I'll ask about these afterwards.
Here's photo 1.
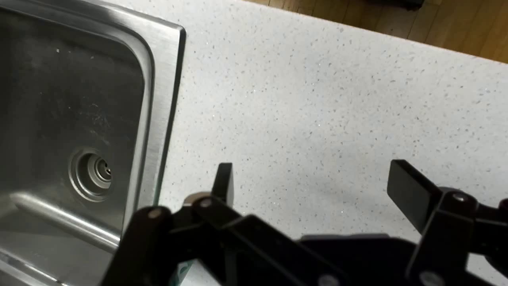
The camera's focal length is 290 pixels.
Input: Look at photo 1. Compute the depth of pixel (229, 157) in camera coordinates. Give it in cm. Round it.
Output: ~36 cm
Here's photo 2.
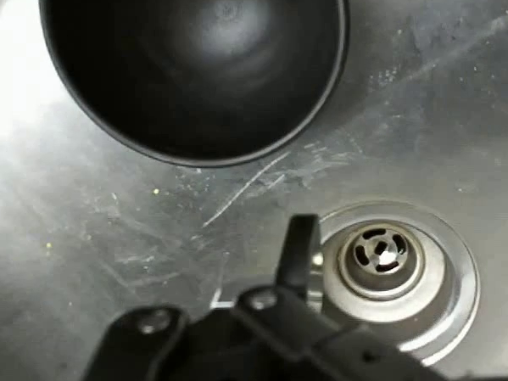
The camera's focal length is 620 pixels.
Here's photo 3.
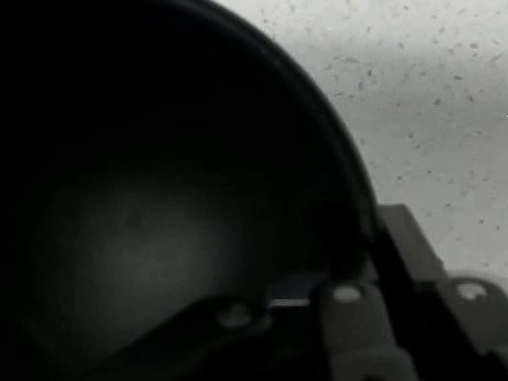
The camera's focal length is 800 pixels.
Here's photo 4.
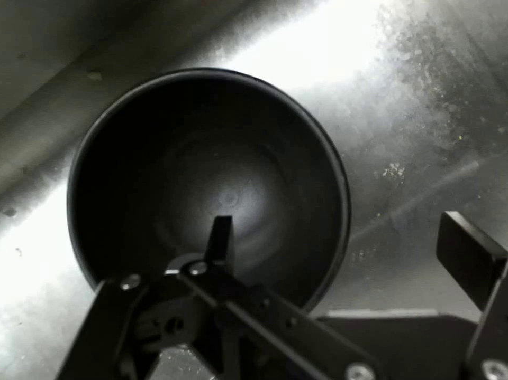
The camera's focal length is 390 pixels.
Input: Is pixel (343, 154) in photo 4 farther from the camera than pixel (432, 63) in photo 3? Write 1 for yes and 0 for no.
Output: 0
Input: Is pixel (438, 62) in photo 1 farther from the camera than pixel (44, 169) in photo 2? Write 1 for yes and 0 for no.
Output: 0
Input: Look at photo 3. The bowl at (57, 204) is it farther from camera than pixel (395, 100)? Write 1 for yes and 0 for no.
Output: 0
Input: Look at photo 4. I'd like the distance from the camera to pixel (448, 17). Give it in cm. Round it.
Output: ~18 cm
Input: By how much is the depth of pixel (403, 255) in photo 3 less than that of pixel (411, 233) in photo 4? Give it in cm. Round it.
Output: 6 cm
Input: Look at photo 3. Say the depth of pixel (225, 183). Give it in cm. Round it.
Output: ~21 cm
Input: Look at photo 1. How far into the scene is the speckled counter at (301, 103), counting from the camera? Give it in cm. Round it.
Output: ~32 cm
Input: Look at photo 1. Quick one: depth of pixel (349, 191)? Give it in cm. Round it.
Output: ~33 cm
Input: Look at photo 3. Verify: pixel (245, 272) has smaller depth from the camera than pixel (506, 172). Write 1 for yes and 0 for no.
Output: 1
